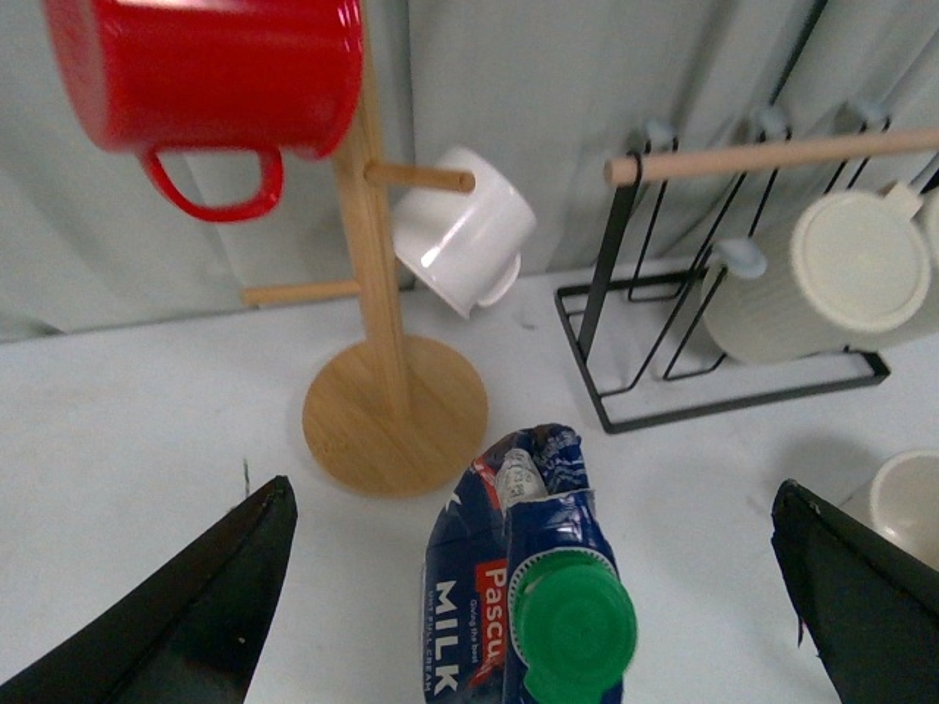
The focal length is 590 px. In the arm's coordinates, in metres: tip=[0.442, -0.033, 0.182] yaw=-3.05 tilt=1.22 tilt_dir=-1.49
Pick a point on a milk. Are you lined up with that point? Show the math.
Milk: pixel (514, 588)
Where the gripper would land if lowered vertically: (482, 657)
Gap right in the picture: about 0.005 m
Gap up in the picture: about 0.003 m
Picture right, in the arm's axes = (cos(yaw), sin(yaw)) = (cos(-3.05), sin(-3.05)) = (-0.996, -0.091)
Picture up, in the arm's axes = (-sin(yaw), cos(yaw)) = (0.091, -0.996)
Move = gap right * picture right + gap up * picture up = 0.005 * (-0.996, -0.091) + 0.003 * (0.091, -0.996) = (-0.005, -0.003) m
Target = tip + move = (0.442, -0.033) + (-0.005, -0.003) = (0.437, -0.036) m
Distance to move = sqrt((-0.005)^2 + (-0.003)^2) = 0.006 m
Lined up (within 0.02 m)? 0.006 < 0.02, so yes
